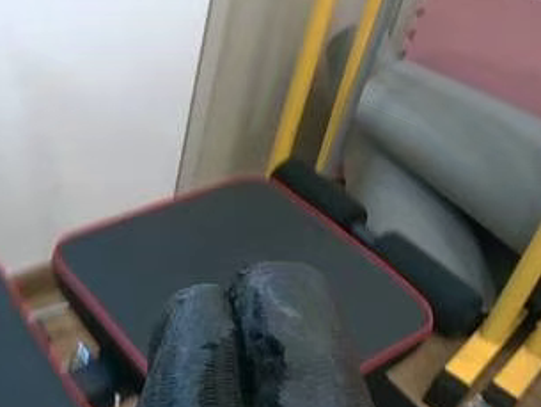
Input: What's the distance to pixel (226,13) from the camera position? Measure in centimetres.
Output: approximately 122.6cm
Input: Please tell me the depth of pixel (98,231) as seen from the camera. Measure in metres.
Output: approximately 0.737m
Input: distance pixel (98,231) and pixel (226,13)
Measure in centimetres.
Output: approximately 61.4cm
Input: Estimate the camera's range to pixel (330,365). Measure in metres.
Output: approximately 0.075m
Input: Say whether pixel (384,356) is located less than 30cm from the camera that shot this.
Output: no
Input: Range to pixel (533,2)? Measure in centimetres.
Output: approximately 140.6cm
